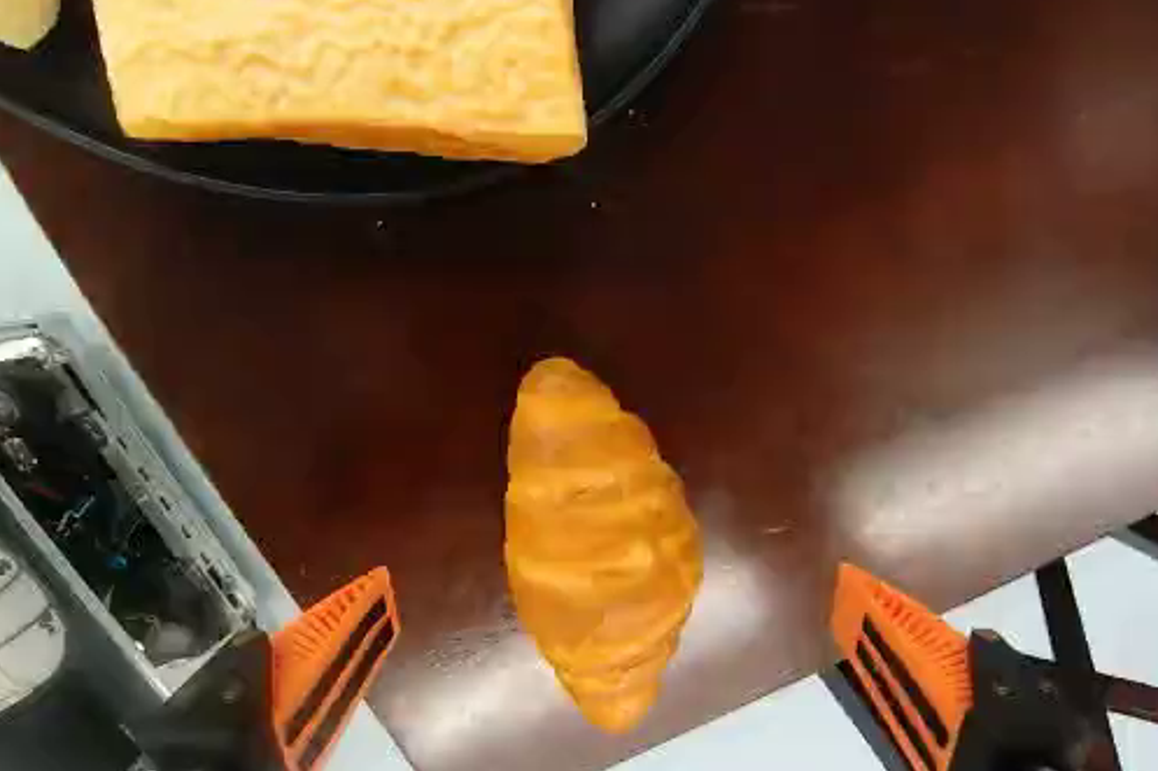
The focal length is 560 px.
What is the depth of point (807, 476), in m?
0.23
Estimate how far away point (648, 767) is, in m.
1.21
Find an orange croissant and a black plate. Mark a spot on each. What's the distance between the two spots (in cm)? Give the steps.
Orange croissant: pixel (595, 541), depth: about 17.0 cm
Black plate: pixel (679, 15), depth: about 15.2 cm
Offset across the image: about 14.8 cm
Depth offset = 17.0 - 15.2 = 1.8 cm
Distance = sqrt(offset across the image^2 + depth offset^2) = sqrt(14.8^2 + 1.8^2) = 14.9 cm
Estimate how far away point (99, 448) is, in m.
0.77
